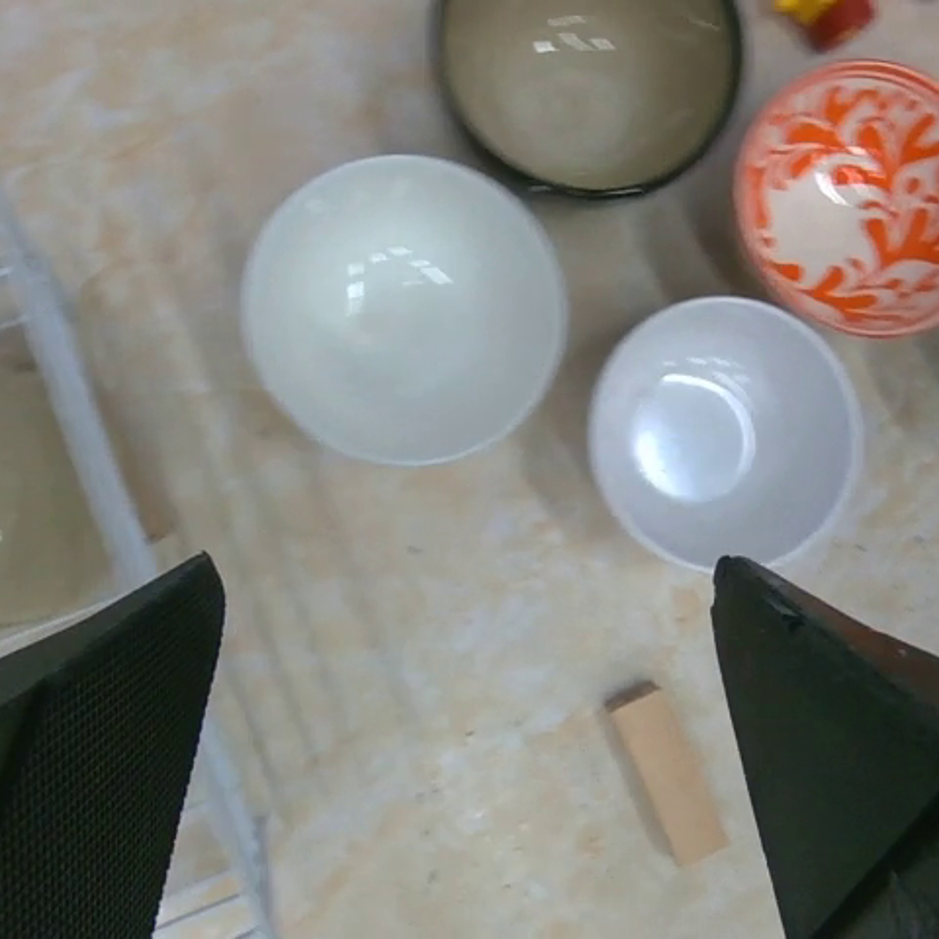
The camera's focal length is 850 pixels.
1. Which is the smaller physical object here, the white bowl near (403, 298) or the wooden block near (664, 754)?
the wooden block
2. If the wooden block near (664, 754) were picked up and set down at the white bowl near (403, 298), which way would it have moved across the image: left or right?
left
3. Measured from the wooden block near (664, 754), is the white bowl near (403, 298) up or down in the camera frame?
up
